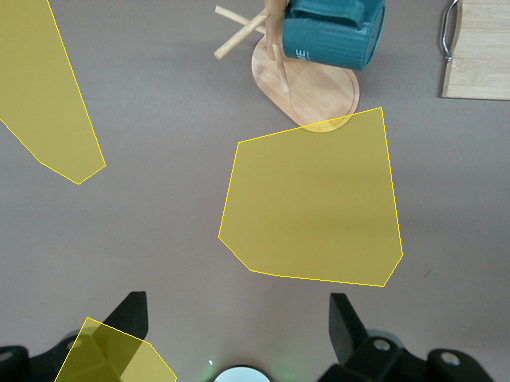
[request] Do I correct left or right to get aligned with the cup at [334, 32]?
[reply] right
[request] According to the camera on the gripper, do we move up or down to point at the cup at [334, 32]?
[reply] up
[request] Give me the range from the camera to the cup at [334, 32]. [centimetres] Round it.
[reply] 33
